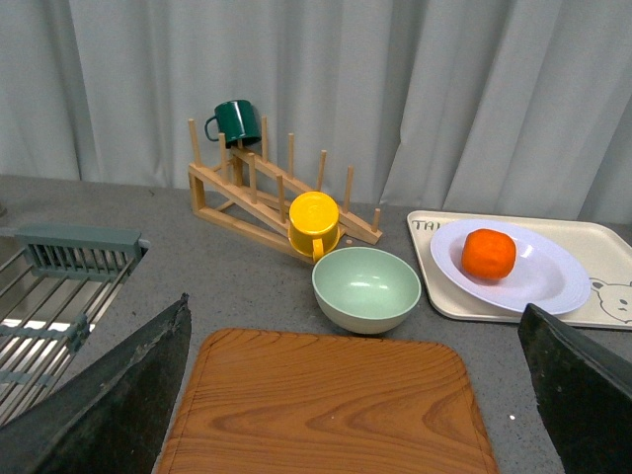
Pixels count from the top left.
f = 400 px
(1) What distance is the spot at 122,224 from the camera at (cm)? Answer in JSON.
Solution: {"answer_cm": 67.3}
(2) Camera distance of the plate seen at 538,285 (cm)? Answer in JSON.
Solution: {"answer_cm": 59.1}
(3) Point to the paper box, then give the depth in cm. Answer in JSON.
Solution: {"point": null, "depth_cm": null}
(4) Where along the depth axis is the beige bear tray seen at 602,314, counting from the camera (cm)? Answer in JSON.
Solution: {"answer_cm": 54.8}
